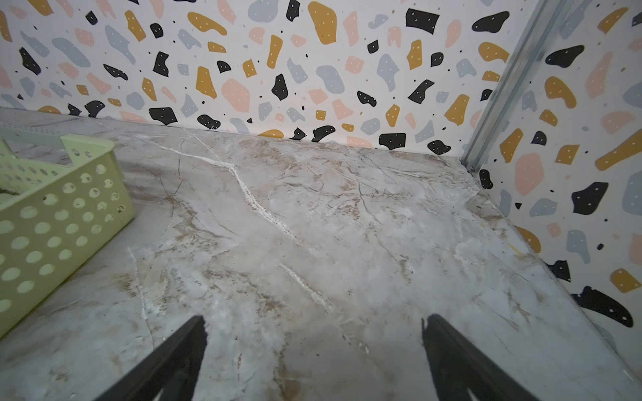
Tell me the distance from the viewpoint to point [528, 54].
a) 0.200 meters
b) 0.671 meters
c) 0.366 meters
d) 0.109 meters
c
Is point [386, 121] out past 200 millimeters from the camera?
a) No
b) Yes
b
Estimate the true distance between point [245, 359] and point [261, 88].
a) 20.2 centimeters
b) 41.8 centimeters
b
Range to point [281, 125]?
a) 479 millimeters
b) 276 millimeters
a
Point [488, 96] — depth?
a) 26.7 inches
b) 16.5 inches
b
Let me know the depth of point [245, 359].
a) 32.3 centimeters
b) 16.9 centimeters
b
